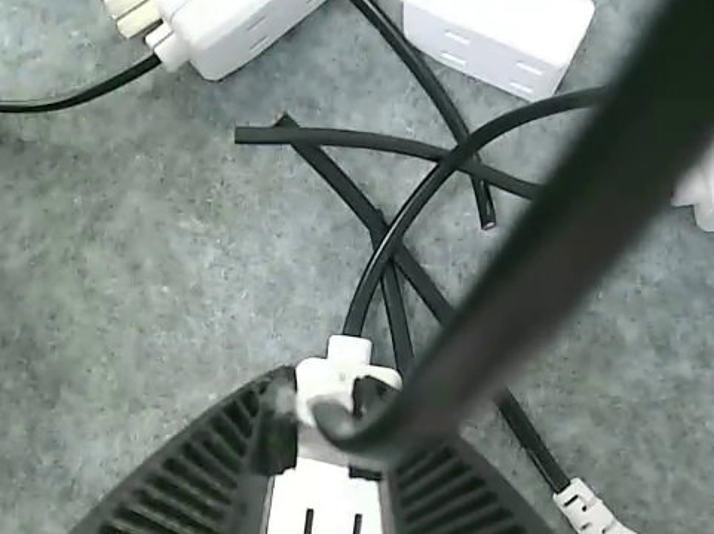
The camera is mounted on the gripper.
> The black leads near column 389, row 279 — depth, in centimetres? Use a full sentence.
The camera sees the black leads near column 389, row 279 at a depth of 19.9 cm.
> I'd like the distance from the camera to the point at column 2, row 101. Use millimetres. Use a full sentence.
The point at column 2, row 101 appears at a camera distance of 203 mm.
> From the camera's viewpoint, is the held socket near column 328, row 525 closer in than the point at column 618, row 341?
Yes
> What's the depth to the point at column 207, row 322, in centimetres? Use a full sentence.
Relative to the camera, the point at column 207, row 322 sits at a depth of 20.0 cm.
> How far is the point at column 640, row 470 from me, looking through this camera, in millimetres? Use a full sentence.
Relative to the camera, the point at column 640, row 470 sits at a depth of 196 mm.
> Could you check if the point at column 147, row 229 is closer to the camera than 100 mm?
No
